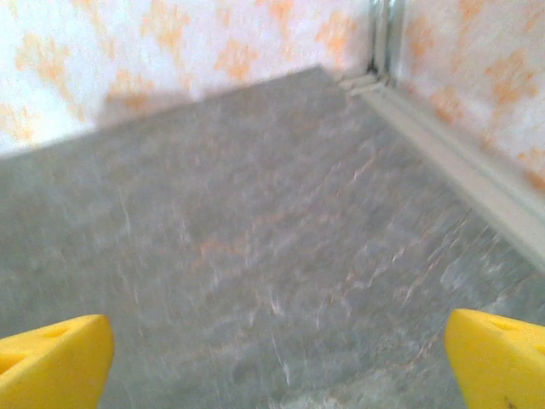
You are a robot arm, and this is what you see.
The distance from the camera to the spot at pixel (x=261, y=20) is forty-two centimetres.
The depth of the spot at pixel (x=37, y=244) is thirty centimetres.
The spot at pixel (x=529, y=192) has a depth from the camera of twenty-nine centimetres.
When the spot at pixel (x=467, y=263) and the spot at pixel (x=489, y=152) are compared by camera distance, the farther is the spot at pixel (x=489, y=152).
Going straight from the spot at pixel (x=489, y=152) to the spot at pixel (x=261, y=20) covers thirty-two centimetres.
